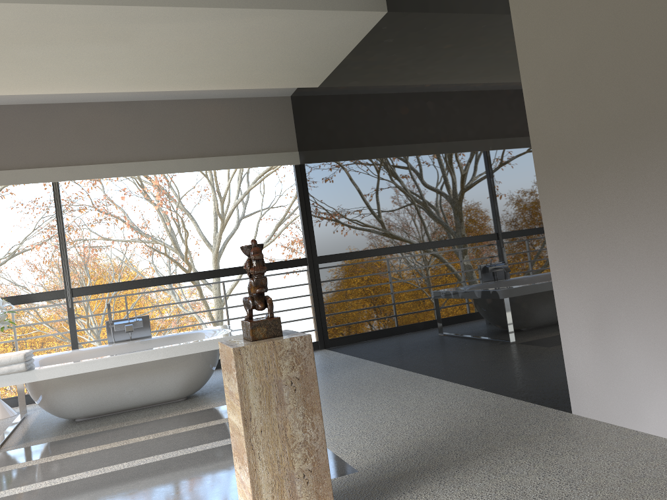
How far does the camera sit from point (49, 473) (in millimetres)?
3286

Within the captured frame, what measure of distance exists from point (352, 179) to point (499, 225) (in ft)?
7.25

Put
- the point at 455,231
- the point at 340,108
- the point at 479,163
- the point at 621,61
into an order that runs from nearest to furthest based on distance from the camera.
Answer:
the point at 621,61 → the point at 479,163 → the point at 455,231 → the point at 340,108

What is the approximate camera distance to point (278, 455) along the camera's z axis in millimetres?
2052

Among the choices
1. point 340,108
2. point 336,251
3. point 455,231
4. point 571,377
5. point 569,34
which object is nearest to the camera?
point 569,34

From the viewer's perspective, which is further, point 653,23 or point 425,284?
point 425,284

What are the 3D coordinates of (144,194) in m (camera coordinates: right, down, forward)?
(-5.65, -1.67, 17.44)

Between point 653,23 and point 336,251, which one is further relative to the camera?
point 336,251

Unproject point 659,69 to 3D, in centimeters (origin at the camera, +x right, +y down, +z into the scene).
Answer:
(131, -72, 234)

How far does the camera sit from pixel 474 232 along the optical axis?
3.69 m

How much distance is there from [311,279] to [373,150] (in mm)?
2310

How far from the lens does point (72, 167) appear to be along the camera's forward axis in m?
6.02

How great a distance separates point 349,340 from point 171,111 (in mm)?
3153

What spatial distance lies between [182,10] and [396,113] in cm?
169

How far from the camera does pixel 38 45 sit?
13.7ft

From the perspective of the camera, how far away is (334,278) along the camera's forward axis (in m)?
6.21

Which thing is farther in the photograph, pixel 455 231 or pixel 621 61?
pixel 455 231

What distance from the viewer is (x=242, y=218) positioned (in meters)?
20.9

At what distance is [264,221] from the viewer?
874 centimetres

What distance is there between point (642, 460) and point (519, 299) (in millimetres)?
1174

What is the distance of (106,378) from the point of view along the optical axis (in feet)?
14.7

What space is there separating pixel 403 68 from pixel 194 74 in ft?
6.42

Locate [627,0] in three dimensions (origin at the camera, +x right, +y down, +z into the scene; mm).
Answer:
(1230, -1044, 2438)
